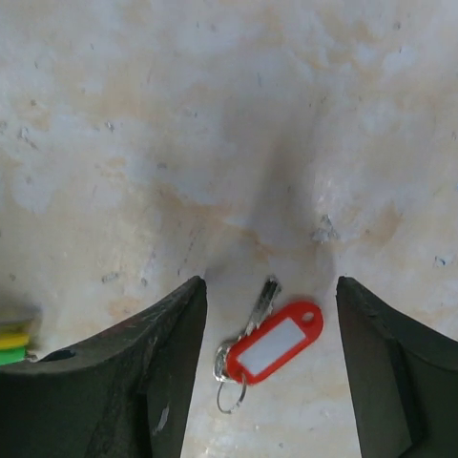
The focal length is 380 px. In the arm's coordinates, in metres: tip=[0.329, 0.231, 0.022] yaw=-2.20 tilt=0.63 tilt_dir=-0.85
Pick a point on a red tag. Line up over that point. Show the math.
Red tag: pixel (286, 333)
Going straight down, the gripper lands at: (271, 274)
Error right in the picture ≈ 0.007 m
Error up in the picture ≈ -0.028 m
Picture right, in the arm's axes = (cos(yaw), sin(yaw)) = (cos(-2.20), sin(-2.20)) = (-0.589, -0.808)
Picture up, in the arm's axes = (-sin(yaw), cos(yaw)) = (0.808, -0.589)
Move = error right × picture right + error up × picture up = 0.007 × (-0.589, -0.808) + (-0.028) × (0.808, -0.589) = (-0.027, 0.011) m
Target = tip + move = (0.329, 0.231) + (-0.027, 0.011) = (0.302, 0.242) m
Length of the move = √((-0.027)² + 0.011²) = 0.029 m
Lined up already (within 0.02 m)? 0.029 ≥ 0.02, so no
